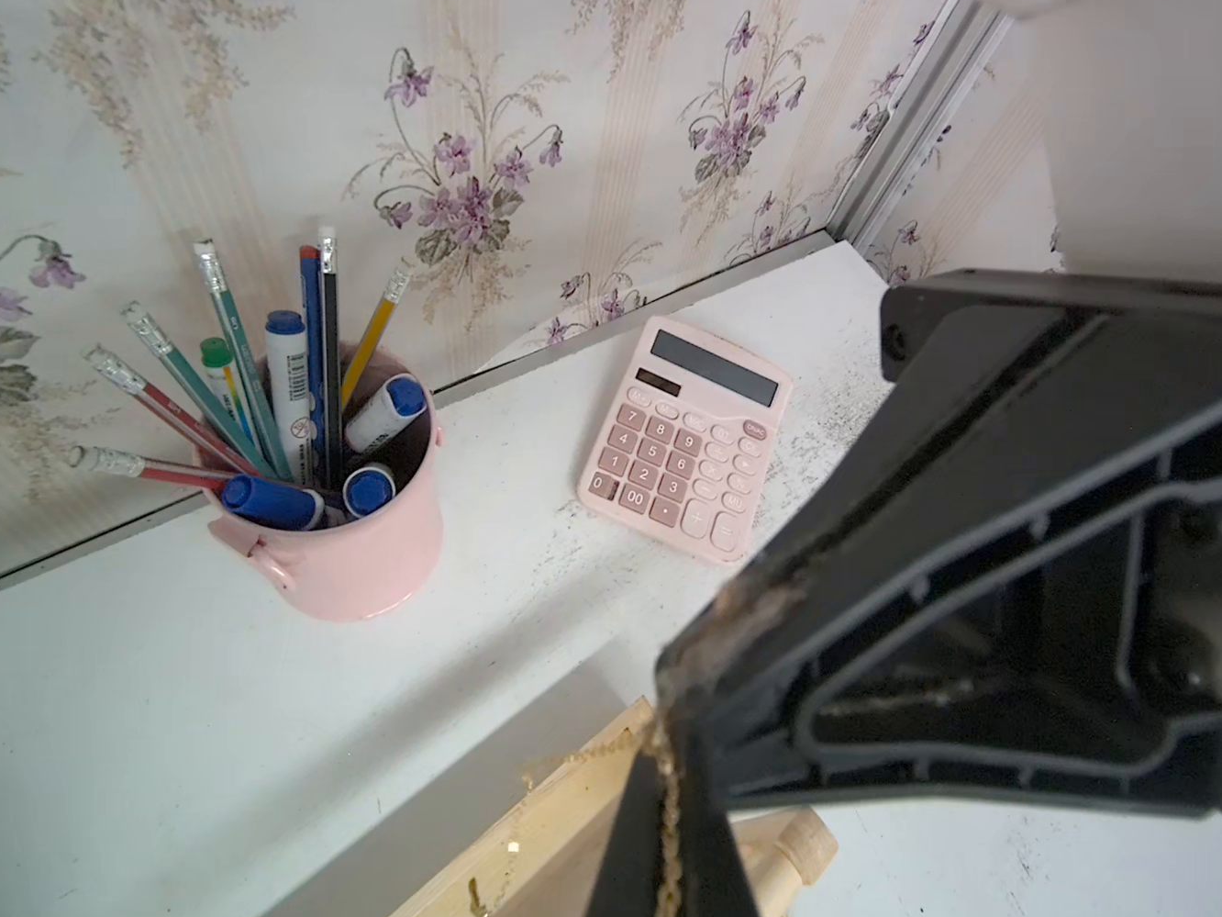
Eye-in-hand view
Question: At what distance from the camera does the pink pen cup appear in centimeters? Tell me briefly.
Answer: 28.3cm, roughly.

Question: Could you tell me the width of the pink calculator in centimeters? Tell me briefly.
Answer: Around 11.7cm across.

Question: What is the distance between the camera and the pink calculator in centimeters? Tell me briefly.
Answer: About 43.6cm.

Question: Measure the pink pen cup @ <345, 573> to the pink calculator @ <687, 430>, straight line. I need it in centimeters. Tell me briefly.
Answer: ~23.0cm

